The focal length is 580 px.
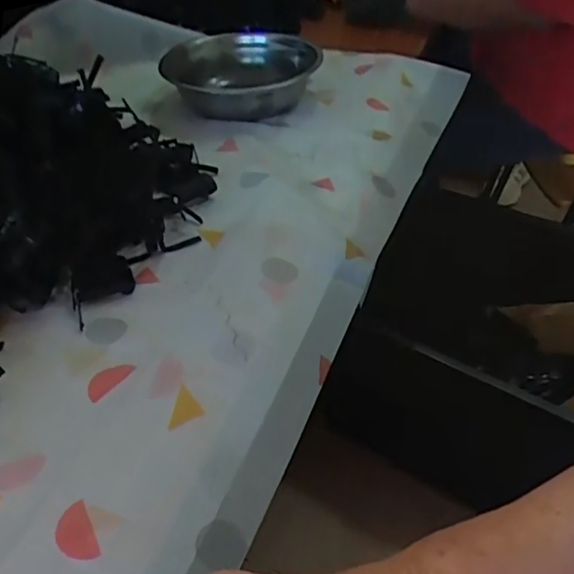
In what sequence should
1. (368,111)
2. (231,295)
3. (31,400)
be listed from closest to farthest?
(31,400) < (231,295) < (368,111)

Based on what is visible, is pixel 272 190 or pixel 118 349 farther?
pixel 272 190

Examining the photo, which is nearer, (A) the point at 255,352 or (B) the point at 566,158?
(A) the point at 255,352

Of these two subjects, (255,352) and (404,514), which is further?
(404,514)

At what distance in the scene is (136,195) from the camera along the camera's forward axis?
1.875ft

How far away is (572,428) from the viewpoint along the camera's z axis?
711 millimetres

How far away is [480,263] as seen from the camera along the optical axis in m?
1.03

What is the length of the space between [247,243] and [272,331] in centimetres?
10.4

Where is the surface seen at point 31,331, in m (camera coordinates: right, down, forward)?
(-0.200, 0.035, 0.455)

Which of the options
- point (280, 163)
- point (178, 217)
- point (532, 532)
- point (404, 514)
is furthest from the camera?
point (404, 514)

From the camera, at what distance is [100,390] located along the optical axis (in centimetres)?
41.1

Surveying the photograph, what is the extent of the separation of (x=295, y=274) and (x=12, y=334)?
0.759 ft

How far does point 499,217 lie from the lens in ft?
3.25

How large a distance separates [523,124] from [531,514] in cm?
83.2

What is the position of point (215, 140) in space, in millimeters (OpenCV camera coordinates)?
(-83, -170, 669)

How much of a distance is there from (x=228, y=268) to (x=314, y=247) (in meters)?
0.08

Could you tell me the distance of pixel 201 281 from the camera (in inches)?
19.39

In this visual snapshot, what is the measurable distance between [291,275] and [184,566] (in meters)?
0.25

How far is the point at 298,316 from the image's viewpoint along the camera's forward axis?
464 millimetres

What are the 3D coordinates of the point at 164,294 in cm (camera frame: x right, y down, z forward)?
(-10.4, 0.6, 48.8)

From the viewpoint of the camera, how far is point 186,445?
373 millimetres

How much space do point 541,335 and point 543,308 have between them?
8.3cm

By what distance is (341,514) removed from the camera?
0.91m
